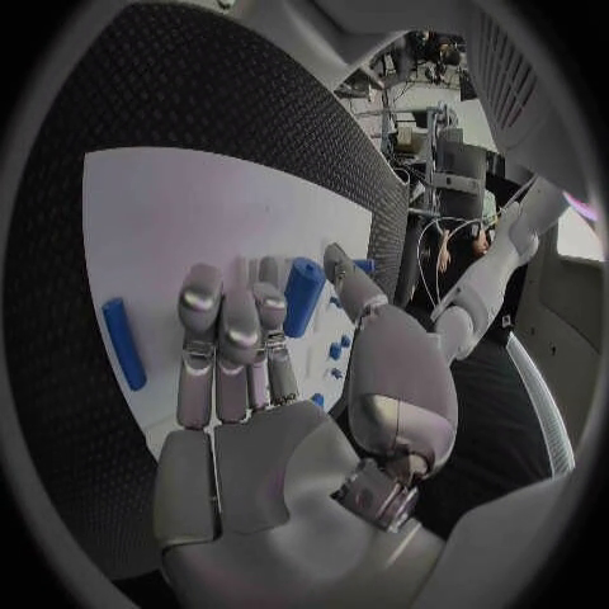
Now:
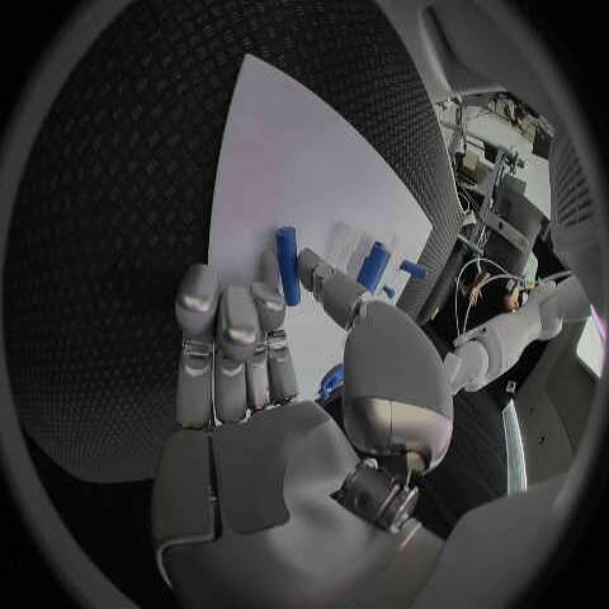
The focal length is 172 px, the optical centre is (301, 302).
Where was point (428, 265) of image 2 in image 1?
[382, 253]
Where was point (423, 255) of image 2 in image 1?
[372, 246]
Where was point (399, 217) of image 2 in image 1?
[326, 224]
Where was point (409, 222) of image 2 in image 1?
[342, 223]
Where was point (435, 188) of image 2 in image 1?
[365, 175]
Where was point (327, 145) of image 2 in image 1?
[204, 193]
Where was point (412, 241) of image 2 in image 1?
[354, 240]
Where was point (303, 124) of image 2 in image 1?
[169, 188]
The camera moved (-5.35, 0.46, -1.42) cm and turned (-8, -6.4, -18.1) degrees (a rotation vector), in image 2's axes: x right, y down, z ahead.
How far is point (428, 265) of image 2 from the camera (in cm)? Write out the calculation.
In image 1: (382, 253)
Lens distortion: too large to triangulate
Depth ≈ 40.1 cm
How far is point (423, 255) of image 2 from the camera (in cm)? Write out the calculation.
In image 1: (372, 246)
Lens distortion: too large to triangulate
Depth ≈ 33.6 cm
